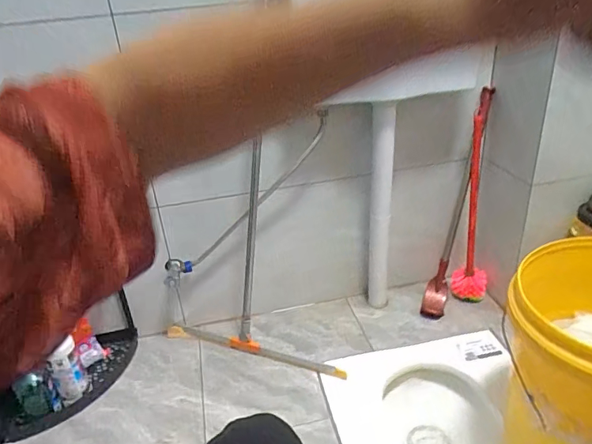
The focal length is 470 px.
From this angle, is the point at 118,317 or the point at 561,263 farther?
the point at 118,317

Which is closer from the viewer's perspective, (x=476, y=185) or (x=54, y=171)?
(x=54, y=171)

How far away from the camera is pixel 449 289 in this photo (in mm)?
1176

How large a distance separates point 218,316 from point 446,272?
58.9 centimetres

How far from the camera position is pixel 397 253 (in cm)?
122.6

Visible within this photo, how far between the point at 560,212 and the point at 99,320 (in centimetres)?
111.2

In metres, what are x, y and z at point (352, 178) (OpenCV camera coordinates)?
(0.131, -0.102, 1.082)

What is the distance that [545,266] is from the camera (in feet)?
2.69

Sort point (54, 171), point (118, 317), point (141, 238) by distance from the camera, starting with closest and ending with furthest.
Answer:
point (54, 171)
point (141, 238)
point (118, 317)

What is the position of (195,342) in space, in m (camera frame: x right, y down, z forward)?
(-0.242, 0.291, 1.121)

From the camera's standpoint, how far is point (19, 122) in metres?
0.20

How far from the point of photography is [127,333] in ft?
3.83

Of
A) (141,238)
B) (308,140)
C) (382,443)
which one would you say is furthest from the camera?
(382,443)

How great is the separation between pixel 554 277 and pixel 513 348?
177mm

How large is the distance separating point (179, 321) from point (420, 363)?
1.950 feet

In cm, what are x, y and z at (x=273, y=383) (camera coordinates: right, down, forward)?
(-5.1, 35.8, 103.0)

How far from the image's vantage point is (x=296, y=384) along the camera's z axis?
3.353 ft

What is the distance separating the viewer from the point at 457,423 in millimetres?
1036

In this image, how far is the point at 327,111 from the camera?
87.0 cm

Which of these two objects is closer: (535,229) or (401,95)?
(401,95)

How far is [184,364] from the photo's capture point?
1074 millimetres

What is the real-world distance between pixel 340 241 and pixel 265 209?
23.5 centimetres

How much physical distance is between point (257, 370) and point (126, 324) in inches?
14.05
